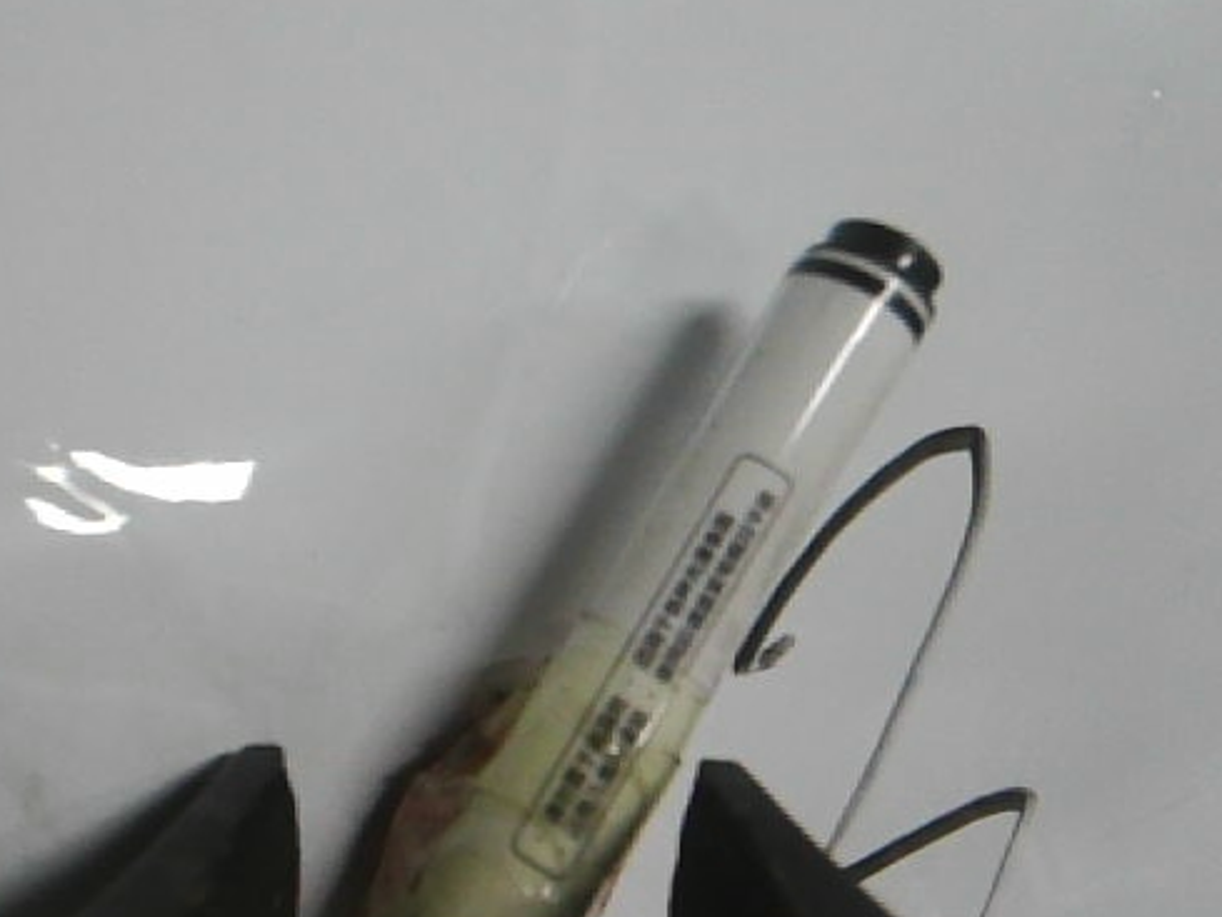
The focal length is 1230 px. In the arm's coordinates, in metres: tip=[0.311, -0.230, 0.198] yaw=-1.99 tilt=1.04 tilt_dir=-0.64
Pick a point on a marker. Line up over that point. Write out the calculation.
Marker: at (511, 840)
Where the gripper would land: (482, 847)
Offset right in the picture ~ -0.001 m
Offset up in the picture ~ -0.003 m
Picture right, in the arm's axes = (cos(yaw), sin(yaw)) = (cos(-1.99), sin(-1.99)) = (-0.407, -0.913)
Picture up, in the arm's axes = (-sin(yaw), cos(yaw)) = (0.913, -0.407)
Move = offset right * picture right + offset up * picture up = -0.001 * (-0.407, -0.913) + (-0.003) * (0.913, -0.407) = (-0.002, 0.002) m
Target = tip + move = (0.311, -0.230) + (-0.002, 0.002) = (0.309, -0.228) m
Distance to move = sqrt((-0.002)**2 + 0.002**2) = 0.003 m
Lined up to begin with (within 0.02 m)? 0.003 < 0.02, so yes
